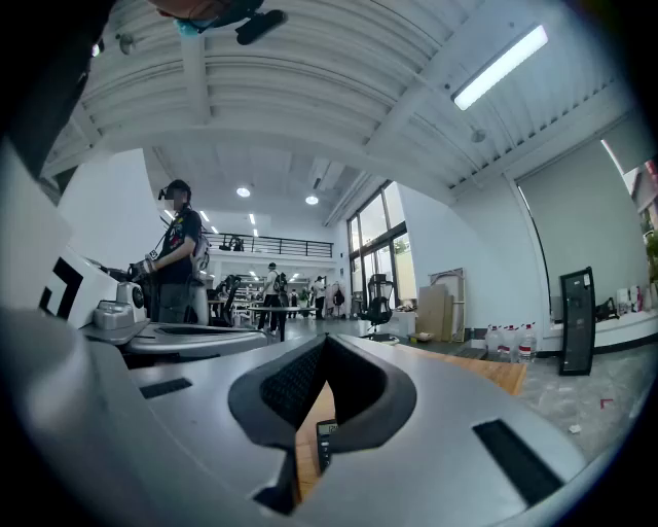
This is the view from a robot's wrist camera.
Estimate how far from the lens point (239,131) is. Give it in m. 1.052
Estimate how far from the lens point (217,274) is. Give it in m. 4.719
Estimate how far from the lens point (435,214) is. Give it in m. 2.555
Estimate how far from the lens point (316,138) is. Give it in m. 1.306
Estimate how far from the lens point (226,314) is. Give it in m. 1.983
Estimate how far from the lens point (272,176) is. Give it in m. 4.402
